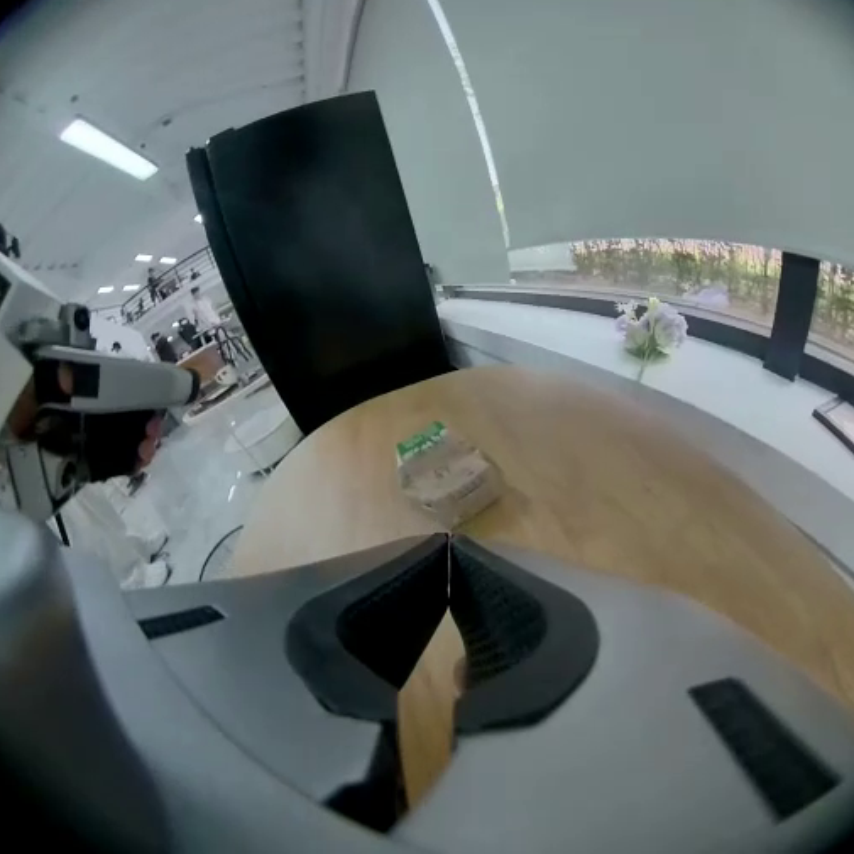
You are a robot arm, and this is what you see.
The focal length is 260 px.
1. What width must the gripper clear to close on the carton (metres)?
around 0.093 metres
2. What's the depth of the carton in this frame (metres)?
around 0.227 metres
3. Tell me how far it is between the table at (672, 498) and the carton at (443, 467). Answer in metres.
around 0.196 metres
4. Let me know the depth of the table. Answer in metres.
around 0.163 metres
